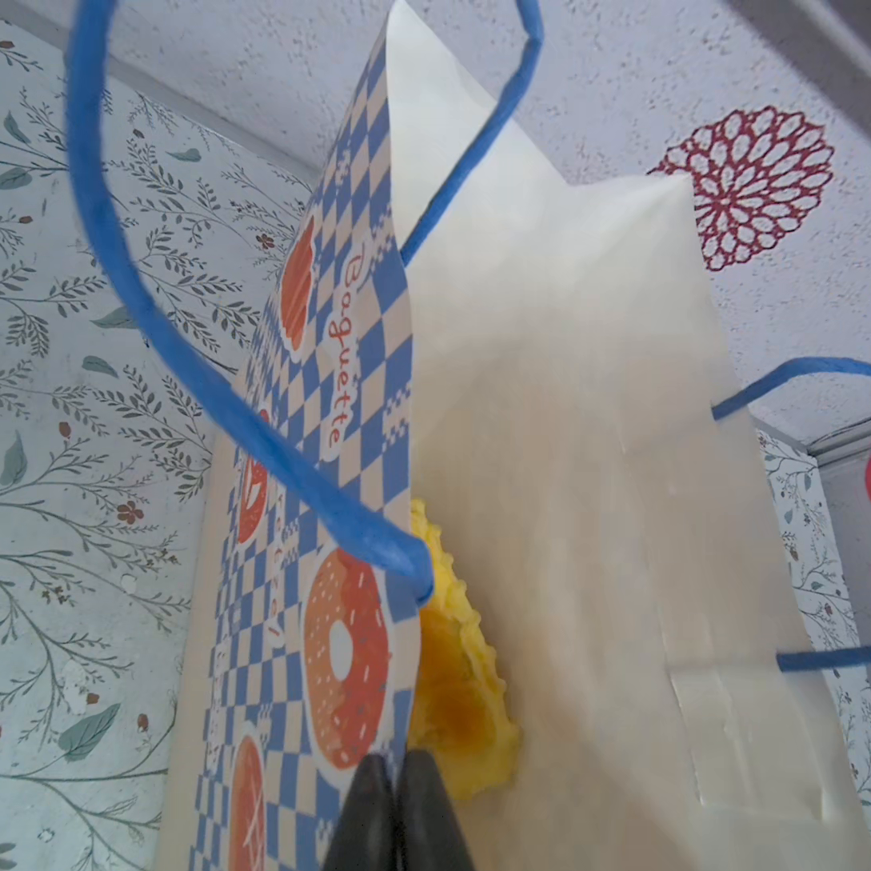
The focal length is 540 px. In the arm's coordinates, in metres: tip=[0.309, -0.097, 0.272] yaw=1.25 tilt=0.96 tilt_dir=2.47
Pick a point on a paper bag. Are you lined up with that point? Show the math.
Paper bag: pixel (715, 854)
Spot straight below the gripper: (323, 772)
Gap right in the picture ≈ 0.117 m
Gap up in the picture ≈ -0.024 m
Picture right, in the arm's axes = (cos(yaw), sin(yaw)) = (cos(1.25), sin(1.25)) = (0.315, 0.949)
Picture up, in the arm's axes = (-sin(yaw), cos(yaw)) = (-0.949, 0.315)
Move = gap right × picture right + gap up × picture up = 0.117 × (0.315, 0.949) + (-0.024) × (-0.949, 0.315) = (0.060, 0.103) m
Goal = tip + move = (0.309, -0.097) + (0.060, 0.103) = (0.369, 0.006) m
Length of the move = √(0.060² + 0.103²) = 0.119 m
Lined up (within 0.02 m)? 0.119 ≥ 0.02, so no
